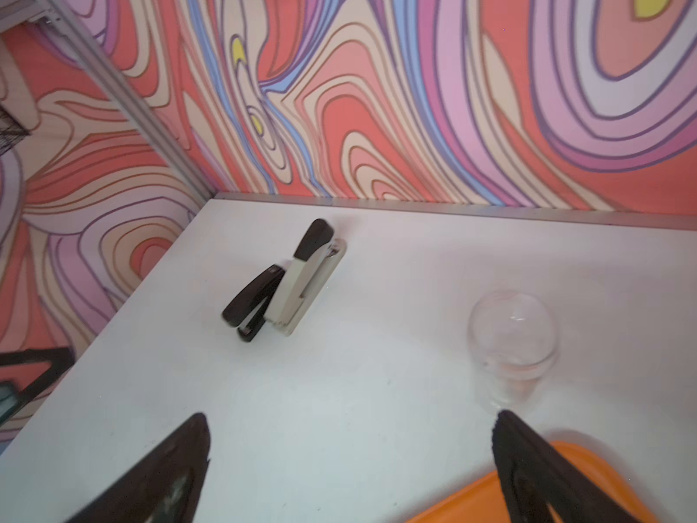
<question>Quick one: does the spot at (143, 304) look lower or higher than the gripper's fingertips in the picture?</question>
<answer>In the picture, the spot at (143, 304) appears higher than the gripper's fingertips.</answer>
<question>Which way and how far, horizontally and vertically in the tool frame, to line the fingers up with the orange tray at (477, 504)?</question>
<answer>Move the gripper 9.7 cm to the right and 17.6 cm down.</answer>
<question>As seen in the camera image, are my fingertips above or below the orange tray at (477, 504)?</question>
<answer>The fingertips appear above the orange tray at (477, 504) in the camera image.</answer>
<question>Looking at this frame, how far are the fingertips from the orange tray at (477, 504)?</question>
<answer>Estimated at 21.2 cm.</answer>
